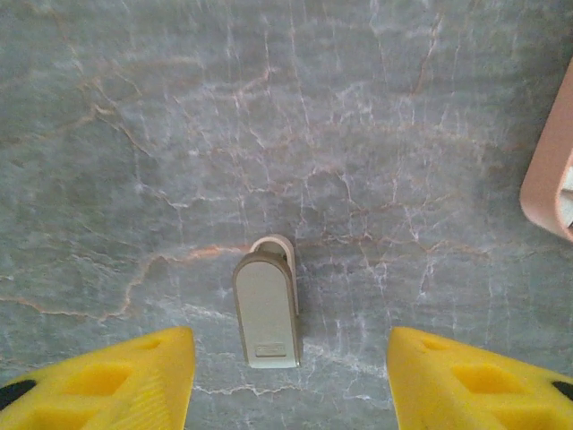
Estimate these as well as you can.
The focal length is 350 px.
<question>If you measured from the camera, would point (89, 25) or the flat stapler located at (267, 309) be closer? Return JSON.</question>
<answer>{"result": "flat stapler located at (267, 309)"}</answer>
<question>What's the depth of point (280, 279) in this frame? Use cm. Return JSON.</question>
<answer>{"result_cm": 15.8}</answer>
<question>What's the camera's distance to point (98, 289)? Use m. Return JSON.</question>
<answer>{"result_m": 0.214}</answer>
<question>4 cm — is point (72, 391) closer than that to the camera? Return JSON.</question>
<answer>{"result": false}</answer>
